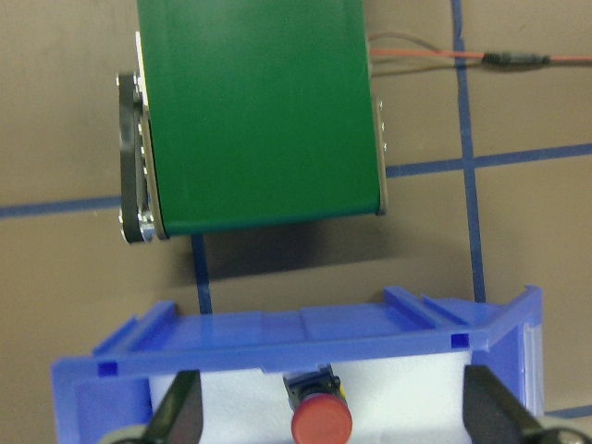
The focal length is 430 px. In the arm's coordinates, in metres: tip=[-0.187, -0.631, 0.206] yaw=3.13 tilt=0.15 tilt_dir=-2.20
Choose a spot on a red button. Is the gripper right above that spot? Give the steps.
Red button: pixel (321, 421)
Spot straight below the gripper: (291, 293)
Error right in the picture ~ 0.012 m
Error up in the picture ~ -0.070 m
Picture right, in the arm's axes = (cos(yaw), sin(yaw)) = (cos(3.13), sin(3.13)) = (-1.000, 0.012)
Picture up, in the arm's axes = (-sin(yaw), cos(yaw)) = (-0.012, -1.000)
Move = error right * picture right + error up * picture up = 0.012 * (-1.000, 0.012) + (-0.070) * (-0.012, -1.000) = (-0.011, 0.070) m
New position = tip + move = (-0.187, -0.631) + (-0.011, 0.070) = (-0.198, -0.561) m
Distance to move = sqrt((-0.011)**2 + 0.070**2) = 0.071 m
Lined up (within 0.02 m)? 0.071 >= 0.02, so no
